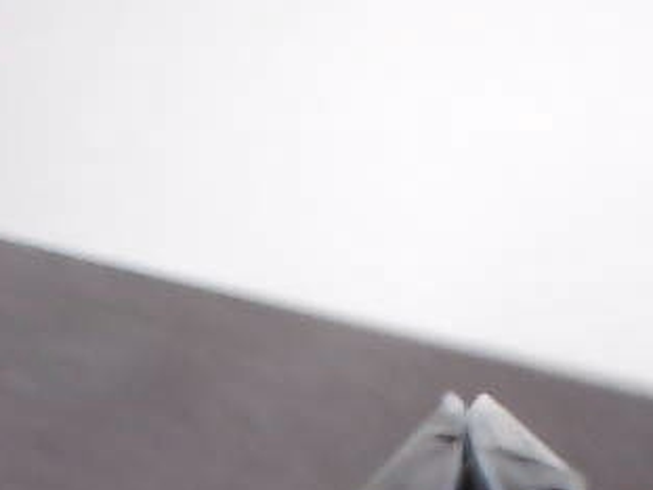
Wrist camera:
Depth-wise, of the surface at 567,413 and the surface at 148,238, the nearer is the surface at 567,413.
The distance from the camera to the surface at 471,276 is 82 cm.
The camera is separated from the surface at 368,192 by 83 cm.
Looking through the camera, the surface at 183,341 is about 80 cm away.
